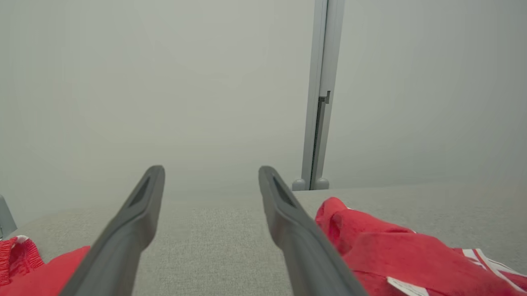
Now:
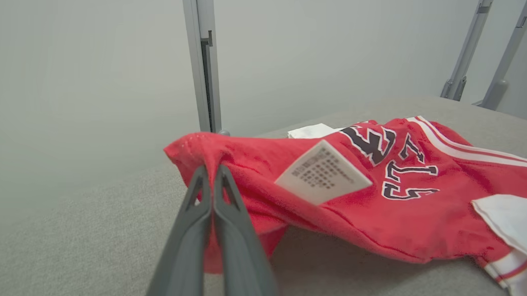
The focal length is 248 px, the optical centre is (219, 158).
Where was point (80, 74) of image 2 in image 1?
[220, 111]
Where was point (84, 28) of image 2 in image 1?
[232, 80]
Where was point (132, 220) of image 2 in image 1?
[255, 221]
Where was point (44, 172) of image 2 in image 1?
[173, 177]
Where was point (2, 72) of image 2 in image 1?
[171, 102]
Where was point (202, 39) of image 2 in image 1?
[320, 97]
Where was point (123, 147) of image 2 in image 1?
[234, 172]
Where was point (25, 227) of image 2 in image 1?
[178, 208]
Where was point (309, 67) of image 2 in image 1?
[423, 133]
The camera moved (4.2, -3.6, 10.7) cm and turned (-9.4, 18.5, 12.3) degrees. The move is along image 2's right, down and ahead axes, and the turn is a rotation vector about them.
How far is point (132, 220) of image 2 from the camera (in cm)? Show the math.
Match in image 1: (255, 221)
Lens distortion: small
With the camera's turn undone = (255, 221) rotated by (9.4, -18.5, -12.3) degrees = (183, 179)
Parallax in x = 183 − 132 = 51 px
Pixels from centre = 183 − 219 = -36 px
Depth = (focal length × move right − pixels from centre × move ahead) ÷ parallax = (248 × 4.2 − (-36) × 10.7) ÷ 51 = (1041.6 − (-385.2)) ÷ 51 = 1426.8 ÷ 51 = 28.0 cm
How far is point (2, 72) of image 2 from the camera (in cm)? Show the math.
Match in image 1: (171, 102)
Lens distortion: too large to triangulate
Depth ≈ 44.6 cm
